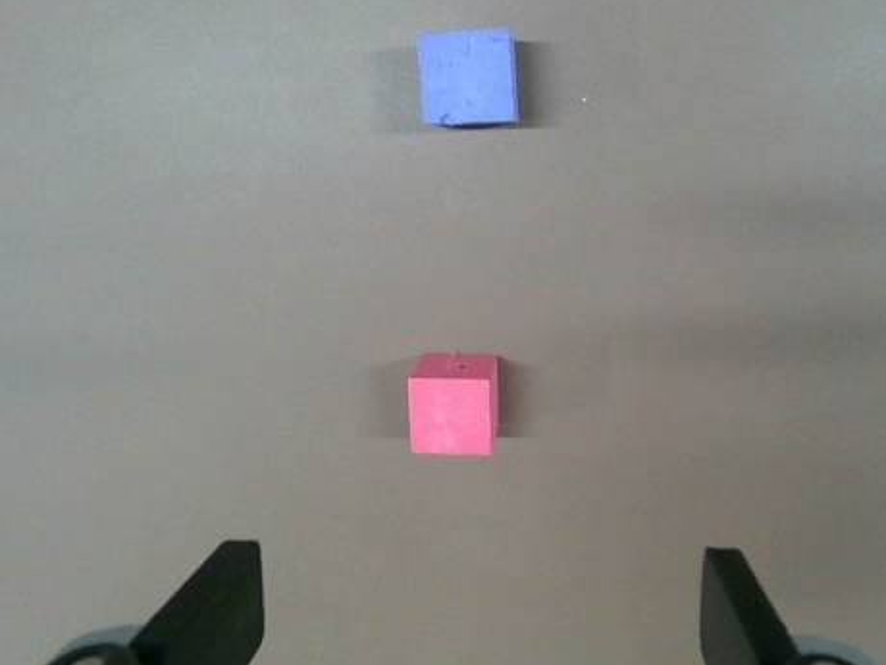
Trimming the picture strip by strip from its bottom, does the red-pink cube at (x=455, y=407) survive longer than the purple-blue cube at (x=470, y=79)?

no

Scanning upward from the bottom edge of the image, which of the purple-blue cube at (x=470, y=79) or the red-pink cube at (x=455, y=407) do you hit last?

the purple-blue cube

